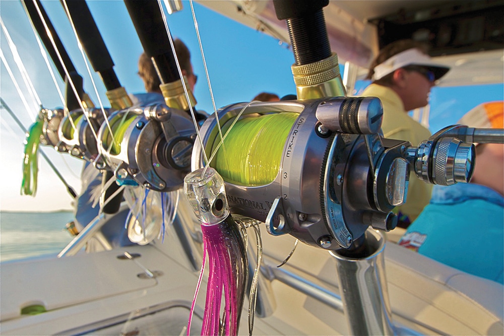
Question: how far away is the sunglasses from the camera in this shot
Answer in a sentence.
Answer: The camera sees the sunglasses at a depth of 152cm.

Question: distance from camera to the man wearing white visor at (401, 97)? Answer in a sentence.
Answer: The distance from the camera to the man wearing white visor at (401, 97) comes out to 150cm.

